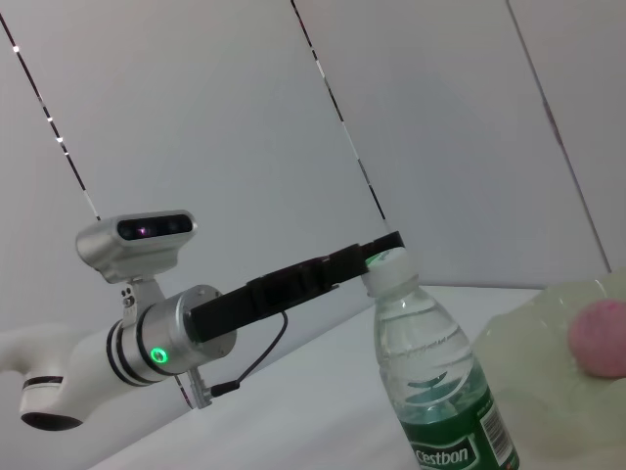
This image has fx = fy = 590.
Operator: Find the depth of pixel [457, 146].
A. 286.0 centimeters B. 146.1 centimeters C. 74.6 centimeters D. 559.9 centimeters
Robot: C
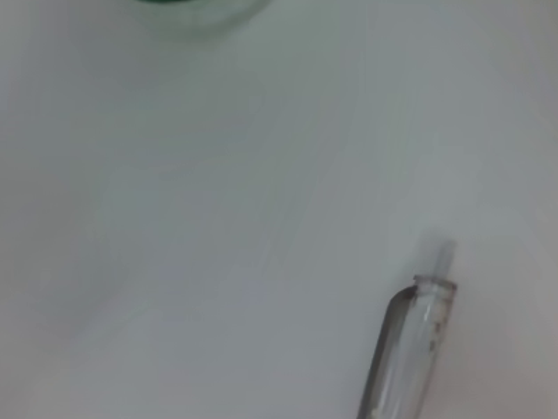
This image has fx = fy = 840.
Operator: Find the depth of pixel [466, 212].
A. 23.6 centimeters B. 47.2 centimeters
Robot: A
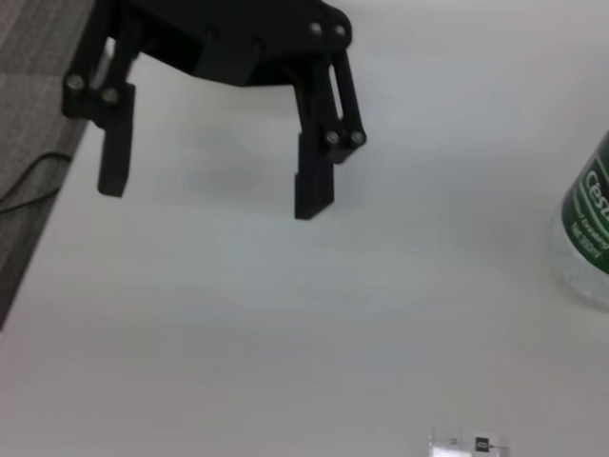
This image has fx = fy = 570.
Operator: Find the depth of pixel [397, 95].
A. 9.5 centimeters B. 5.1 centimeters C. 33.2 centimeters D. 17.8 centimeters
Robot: C
